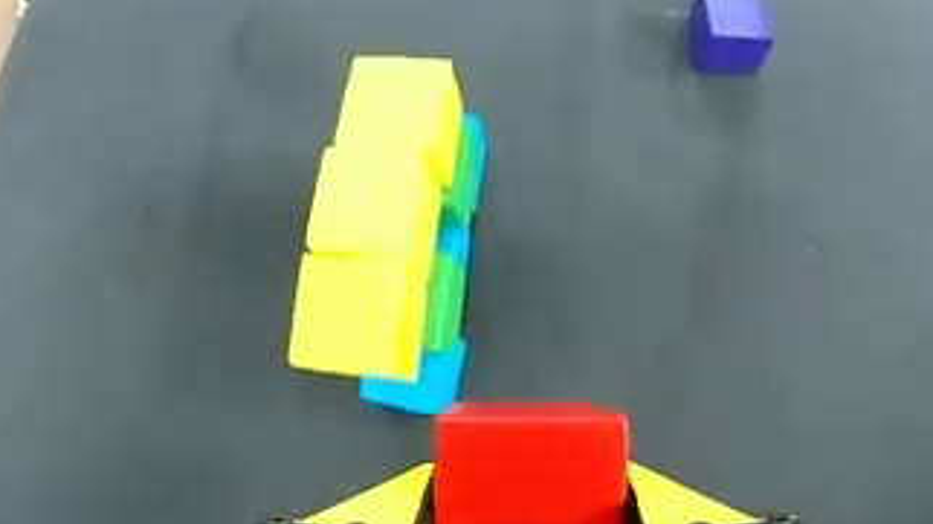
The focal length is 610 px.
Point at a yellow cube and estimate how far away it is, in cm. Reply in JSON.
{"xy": [360, 308], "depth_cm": 15.6}
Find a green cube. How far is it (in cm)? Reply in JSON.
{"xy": [450, 273], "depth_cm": 19.2}
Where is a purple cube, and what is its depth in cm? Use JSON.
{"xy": [734, 33], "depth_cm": 23.9}
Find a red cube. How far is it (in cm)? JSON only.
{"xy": [528, 473], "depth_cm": 9.4}
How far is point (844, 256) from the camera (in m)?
0.24
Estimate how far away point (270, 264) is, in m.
0.25
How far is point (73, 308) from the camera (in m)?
0.25
